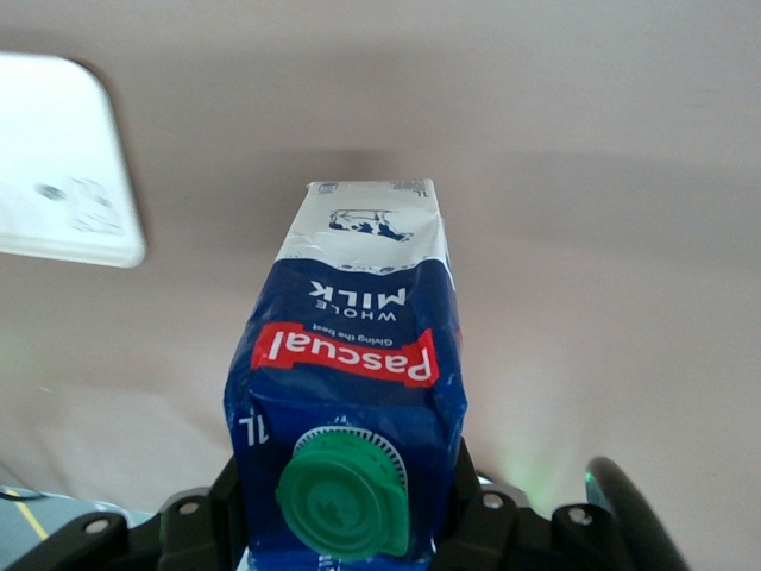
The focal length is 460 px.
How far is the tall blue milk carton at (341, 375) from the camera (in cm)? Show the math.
Physical span: about 5.8 cm
Edge pixels: (229, 378), (461, 373)
Span in the image = sqrt((461 - 229)^2 + (378 - 373)^2) = 232 px
Distance from the camera = focal length * physical span / span in the image = 460 * 5.8 / 232 = 11.5 cm
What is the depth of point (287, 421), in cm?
10.7
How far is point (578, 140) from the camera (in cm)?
39.4
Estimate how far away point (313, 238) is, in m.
0.192
